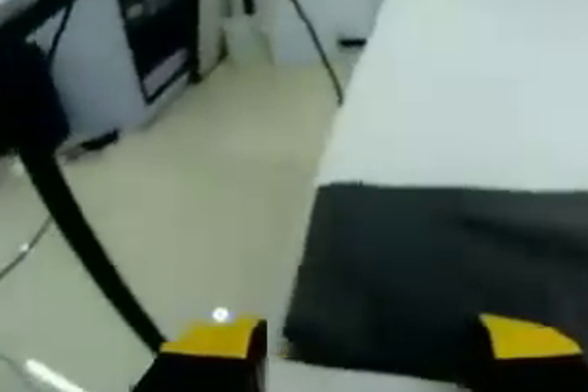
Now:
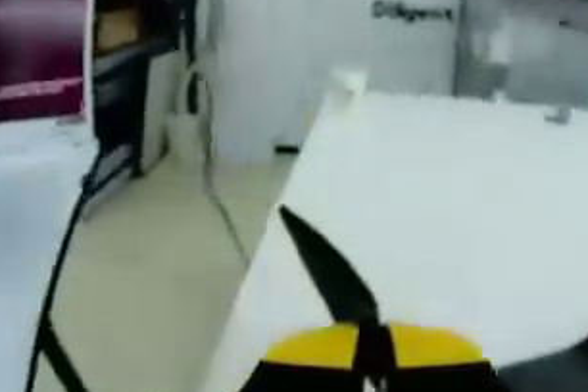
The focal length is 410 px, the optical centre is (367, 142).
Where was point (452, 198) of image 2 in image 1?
[565, 38]
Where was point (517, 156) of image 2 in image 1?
out of view
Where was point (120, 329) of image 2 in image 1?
[181, 238]
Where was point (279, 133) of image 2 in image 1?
[343, 27]
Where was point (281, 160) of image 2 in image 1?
[348, 52]
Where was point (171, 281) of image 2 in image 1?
[235, 183]
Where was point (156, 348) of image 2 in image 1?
[220, 254]
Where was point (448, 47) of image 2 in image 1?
out of view
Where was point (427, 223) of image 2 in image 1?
[546, 57]
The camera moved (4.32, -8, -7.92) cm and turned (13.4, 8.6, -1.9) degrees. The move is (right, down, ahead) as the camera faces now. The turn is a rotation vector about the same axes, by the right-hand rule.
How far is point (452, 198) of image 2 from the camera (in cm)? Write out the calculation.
Match in image 1: (565, 38)
Lens distortion: too large to triangulate
Depth ≈ 51.2 cm
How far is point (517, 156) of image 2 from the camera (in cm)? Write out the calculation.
Match in image 1: out of view, so can't triangulate
Depth ≈ 66.5 cm
